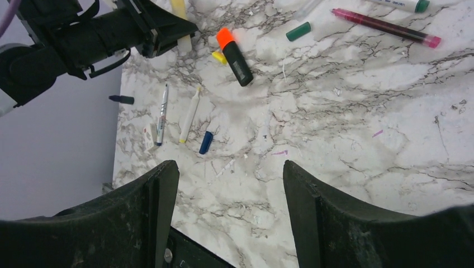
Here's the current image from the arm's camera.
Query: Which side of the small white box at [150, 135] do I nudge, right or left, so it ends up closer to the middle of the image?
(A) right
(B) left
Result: (B) left
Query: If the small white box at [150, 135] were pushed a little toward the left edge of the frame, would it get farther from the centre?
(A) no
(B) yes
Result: (B) yes
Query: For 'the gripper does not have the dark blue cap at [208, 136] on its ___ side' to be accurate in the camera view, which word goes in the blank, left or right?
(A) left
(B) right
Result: (B) right
